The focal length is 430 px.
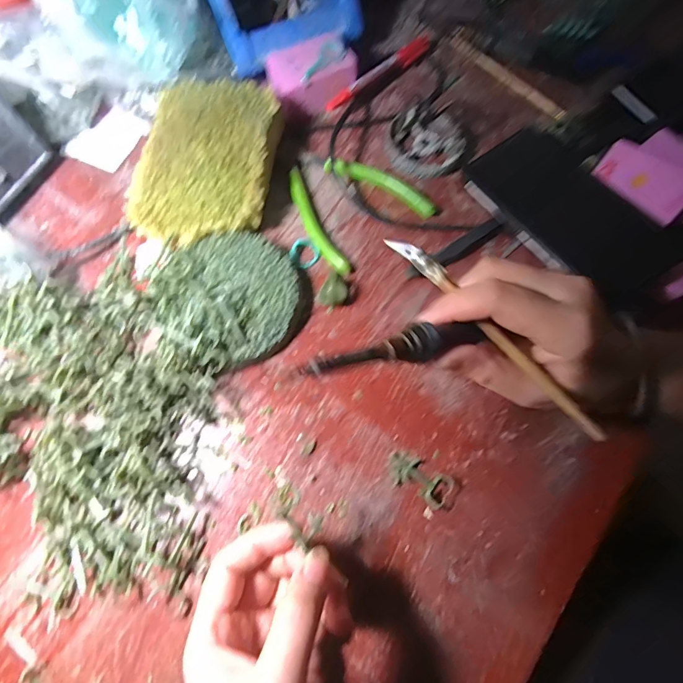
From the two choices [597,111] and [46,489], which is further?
[597,111]

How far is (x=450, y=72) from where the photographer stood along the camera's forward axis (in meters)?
0.412

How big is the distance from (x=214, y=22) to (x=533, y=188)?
12.37 inches

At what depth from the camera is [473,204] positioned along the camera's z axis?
0.360m

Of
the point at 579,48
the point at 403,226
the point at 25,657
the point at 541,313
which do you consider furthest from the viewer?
the point at 579,48

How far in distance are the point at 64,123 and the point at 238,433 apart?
313mm

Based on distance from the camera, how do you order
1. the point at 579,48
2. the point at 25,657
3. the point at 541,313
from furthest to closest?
the point at 579,48 → the point at 25,657 → the point at 541,313

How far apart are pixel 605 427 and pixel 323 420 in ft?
0.639

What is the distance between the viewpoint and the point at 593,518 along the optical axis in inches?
11.04

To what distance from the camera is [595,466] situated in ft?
0.945

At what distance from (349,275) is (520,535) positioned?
216 millimetres

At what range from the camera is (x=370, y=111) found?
1.311ft

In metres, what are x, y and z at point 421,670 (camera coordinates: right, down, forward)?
(0.046, 0.191, 0.247)

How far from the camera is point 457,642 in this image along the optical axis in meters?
0.251

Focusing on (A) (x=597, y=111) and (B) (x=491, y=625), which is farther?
(A) (x=597, y=111)

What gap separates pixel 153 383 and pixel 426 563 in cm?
21.1

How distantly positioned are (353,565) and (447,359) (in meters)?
0.143

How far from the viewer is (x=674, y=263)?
1.072ft

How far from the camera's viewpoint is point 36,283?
11.18 inches

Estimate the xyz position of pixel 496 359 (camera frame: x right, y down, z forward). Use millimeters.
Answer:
(85, 10, 235)

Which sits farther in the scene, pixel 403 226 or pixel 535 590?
pixel 403 226

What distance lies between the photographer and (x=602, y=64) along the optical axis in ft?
1.337

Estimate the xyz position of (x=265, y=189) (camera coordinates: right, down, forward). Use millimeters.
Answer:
(-58, -116, 325)
